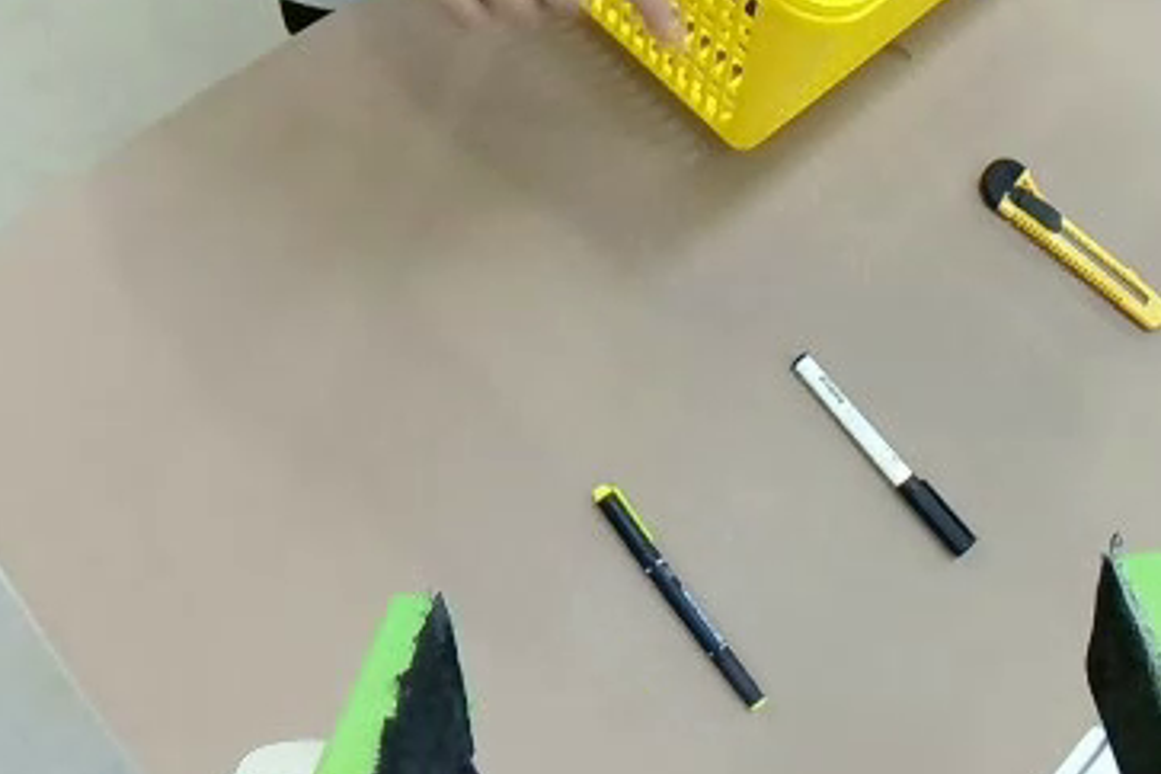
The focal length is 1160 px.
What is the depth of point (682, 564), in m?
0.563
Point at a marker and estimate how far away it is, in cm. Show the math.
Position in the image: (909, 487)
Edge pixels: (796, 360), (965, 547)
Size in pixels = √((965 − 796)² + (547 − 360)²) = 252 px
True size ≈ 13.5 cm
Depth = focal length × true size / size in pixels = 1160 × 13.5 / 252 = 62.1 cm
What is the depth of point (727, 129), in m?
0.646
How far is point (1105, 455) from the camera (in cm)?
63.0
